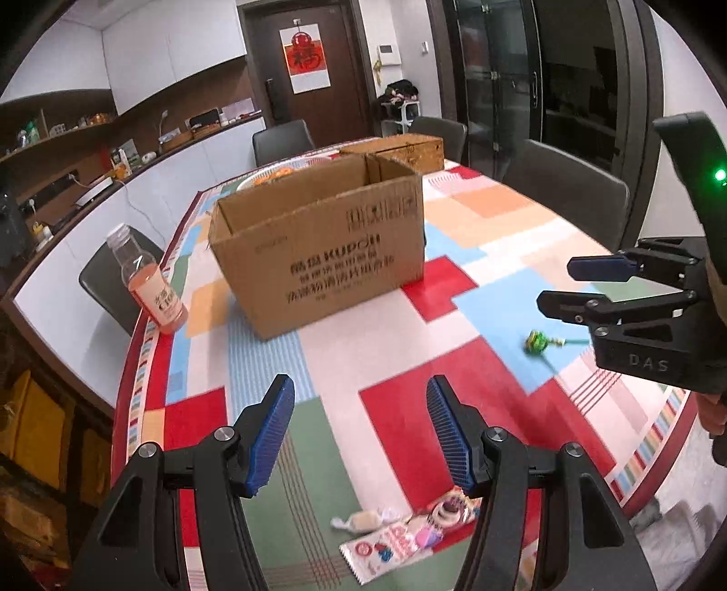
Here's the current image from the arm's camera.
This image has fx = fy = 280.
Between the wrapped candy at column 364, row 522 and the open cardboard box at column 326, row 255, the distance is 254 mm.
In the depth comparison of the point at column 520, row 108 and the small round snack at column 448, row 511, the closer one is the small round snack at column 448, row 511.
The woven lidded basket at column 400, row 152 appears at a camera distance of 595 mm.
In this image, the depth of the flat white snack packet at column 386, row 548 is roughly 155 mm.
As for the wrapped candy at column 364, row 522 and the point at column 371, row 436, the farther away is the point at column 371, row 436.
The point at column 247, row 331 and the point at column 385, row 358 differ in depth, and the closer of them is the point at column 385, row 358.
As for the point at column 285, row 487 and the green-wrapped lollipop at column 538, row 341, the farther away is the green-wrapped lollipop at column 538, row 341.
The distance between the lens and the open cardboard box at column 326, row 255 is 288 mm.
